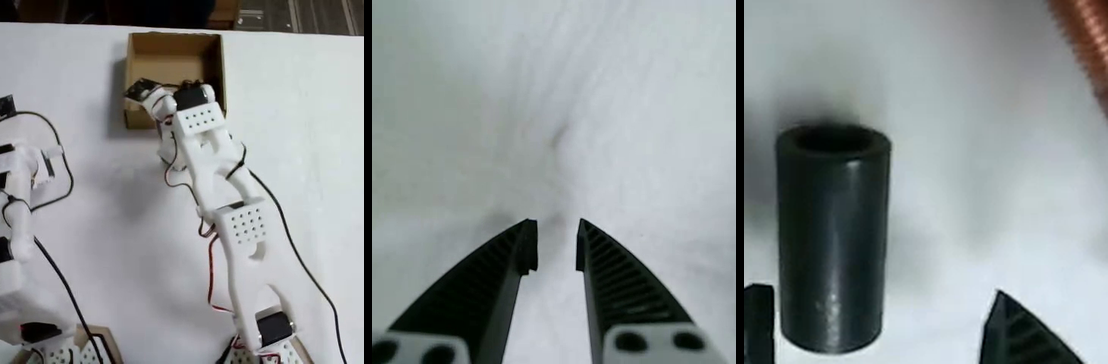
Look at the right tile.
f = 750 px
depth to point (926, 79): 4.7 in
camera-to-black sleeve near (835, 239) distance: 4.5 in
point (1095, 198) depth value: 5.1 in
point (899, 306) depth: 5.3 in
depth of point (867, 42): 4.5 in
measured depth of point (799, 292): 4.6 in
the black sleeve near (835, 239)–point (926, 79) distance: 1.1 in
